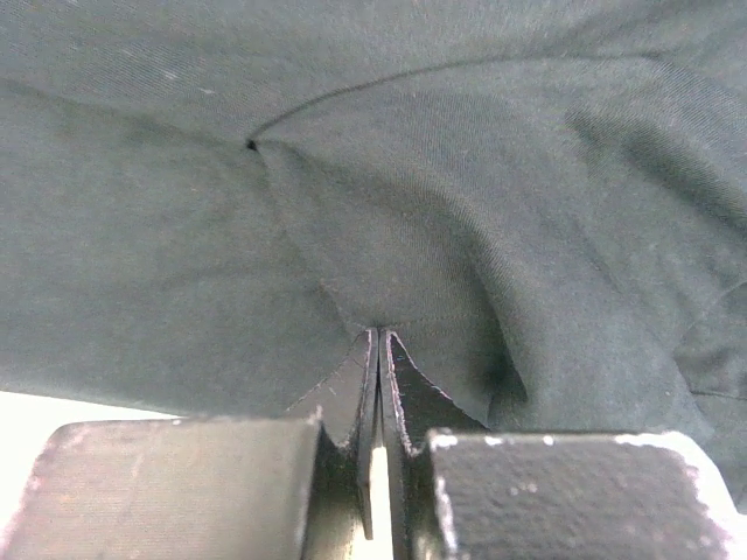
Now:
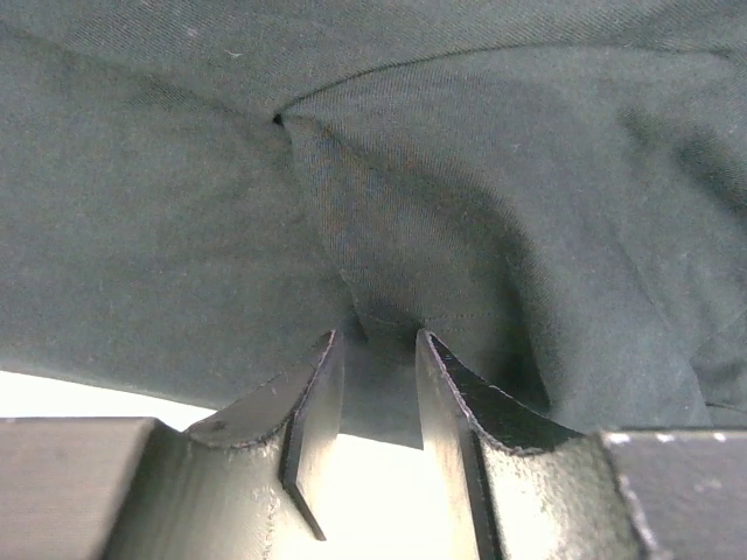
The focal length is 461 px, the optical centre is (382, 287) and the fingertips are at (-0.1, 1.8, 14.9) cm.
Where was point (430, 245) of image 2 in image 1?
[402, 251]
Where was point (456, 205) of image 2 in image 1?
[418, 211]
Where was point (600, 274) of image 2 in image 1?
[560, 266]
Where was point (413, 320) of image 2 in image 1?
[394, 324]
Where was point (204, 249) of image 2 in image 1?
[198, 269]
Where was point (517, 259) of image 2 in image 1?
[477, 255]
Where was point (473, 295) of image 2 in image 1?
[447, 296]
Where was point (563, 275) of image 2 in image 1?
[520, 267]
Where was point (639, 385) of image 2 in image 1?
[614, 372]
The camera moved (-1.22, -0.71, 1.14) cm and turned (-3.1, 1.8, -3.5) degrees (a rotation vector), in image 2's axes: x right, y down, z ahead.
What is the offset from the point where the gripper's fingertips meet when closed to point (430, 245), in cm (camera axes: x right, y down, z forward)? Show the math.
In image 1: (402, 251)
Lens distortion: small
Without the rotation = (402, 251) rotated by (3.1, -1.8, 3.5) degrees = (391, 227)
Shift in x = 391 - 430 = -39 px
Pixels from centre = 391 - 382 = 9 px
Depth = (focal length * move right - pixels from centre * move ahead) / shift = (461 * (-1.22) - 9 * 1.14) / (-39) = (-562.42 - 10.26) / (-39) = -572.68 / (-39) = 14.7 cm
Right of the camera = (x - centre x) * depth / focal length = (430 - 382) * 14.7 / 461 = 1.5 cm
Down from the camera = (y - centre y) * depth / focal length = (245 - 287) * 14.7 / 461 = -1.3 cm
Offset = (right, down, depth) - fingertips = (1.5, -1.3, 14.7) - (-0.1, 1.8, 14.9) = (1.6, -3.1, -0.2) cm
Is that point where the fingertips would close? no
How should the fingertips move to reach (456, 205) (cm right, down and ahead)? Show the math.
In image 1: (418, 211)
Lens distortion: small
Without the rotation = (418, 211) rotated by (3.1, -1.8, 3.5) degrees = (409, 187)
Shift in x = 409 - 456 = -47 px
Pixels from centre = 409 - 382 = 27 px
Depth = (focal length * move right - pixels from centre * move ahead) / shift = (461 * (-1.22) - 27 * 1.14) / (-47) = (-562.42 - 30.78) / (-47) = -593.2 / (-47) = 12.6 cm
Right of the camera = (x - centre x) * depth / focal length = (456 - 382) * 12.6 / 461 = 2.0 cm
Down from the camera = (y - centre y) * depth / focal length = (205 - 287) * 12.6 / 461 = -2.2 cm
Offset = (right, down, depth) - fingertips = (2.0, -2.2, 12.6) - (-0.1, 1.8, 14.9) = (2.1, -4.0, -2.3) cm
Is that point where the fingertips would close? no
